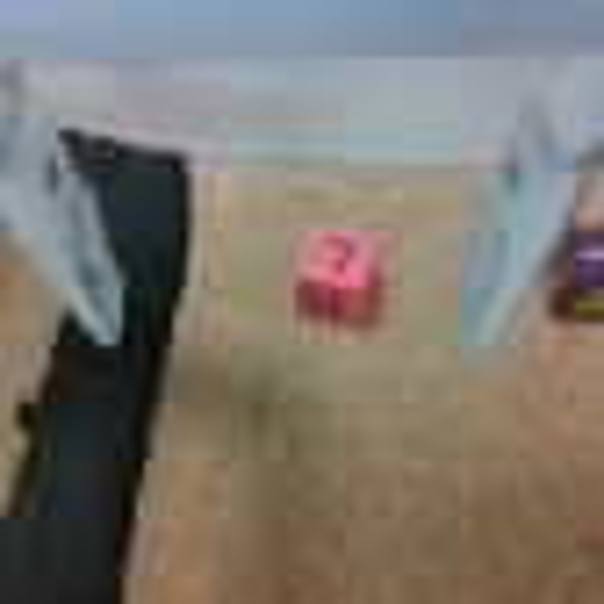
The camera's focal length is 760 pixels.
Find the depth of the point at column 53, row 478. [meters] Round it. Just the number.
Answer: 0.18
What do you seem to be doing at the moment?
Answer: I seem to be lining up my open gripper to pick up the small pinkish-red cube.
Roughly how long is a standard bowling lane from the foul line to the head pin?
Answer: About 18 metres (60 feet)
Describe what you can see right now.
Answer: Two pale gripper fingers are open above a speckled tan surface, with a small pinkish-red cube with dark markings between them, a black strip on the left and part of a purple block with yellow markings on the right.
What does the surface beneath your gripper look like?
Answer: It is tan with a fine, cork-like speckle.
